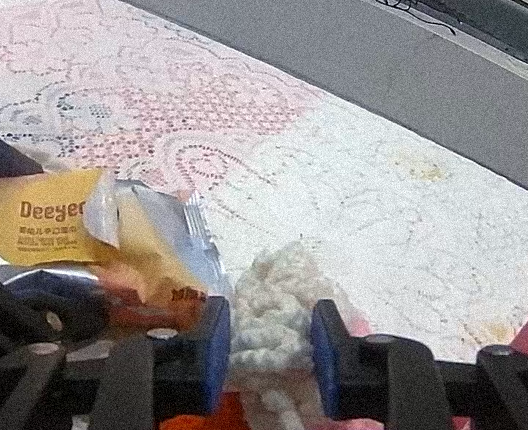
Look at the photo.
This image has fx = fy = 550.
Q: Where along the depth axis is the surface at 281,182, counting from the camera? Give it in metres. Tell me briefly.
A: Roughly 0.350 m from the viewpoint.
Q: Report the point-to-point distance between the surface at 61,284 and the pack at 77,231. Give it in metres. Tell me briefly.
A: That's roughly 0.022 m.
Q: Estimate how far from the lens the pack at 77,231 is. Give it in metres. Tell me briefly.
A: It's 0.192 m away.
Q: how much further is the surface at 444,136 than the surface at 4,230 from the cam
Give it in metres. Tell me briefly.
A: 1.364 m.
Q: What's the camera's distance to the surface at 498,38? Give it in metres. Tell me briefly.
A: 1.597 m, roughly.
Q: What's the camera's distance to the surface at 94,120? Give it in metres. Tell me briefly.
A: The surface at 94,120 sits about 0.338 m away.
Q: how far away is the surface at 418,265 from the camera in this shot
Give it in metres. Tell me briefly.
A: Roughly 0.322 m from the viewpoint.
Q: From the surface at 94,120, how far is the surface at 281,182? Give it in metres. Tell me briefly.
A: About 0.127 m, straight-line.
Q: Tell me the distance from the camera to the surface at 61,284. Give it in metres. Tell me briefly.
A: Approximately 0.181 m.
